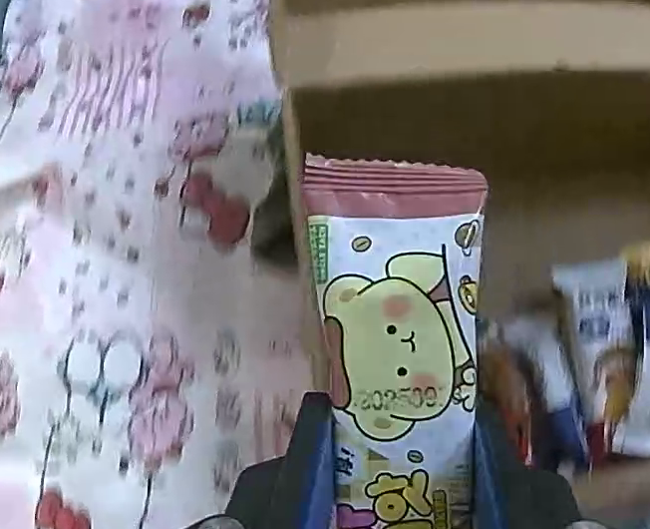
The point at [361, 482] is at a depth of 4.3 inches.
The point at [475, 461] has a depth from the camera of 4.2 inches.
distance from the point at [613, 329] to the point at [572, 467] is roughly 2.9 inches
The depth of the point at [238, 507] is 3.5 inches.
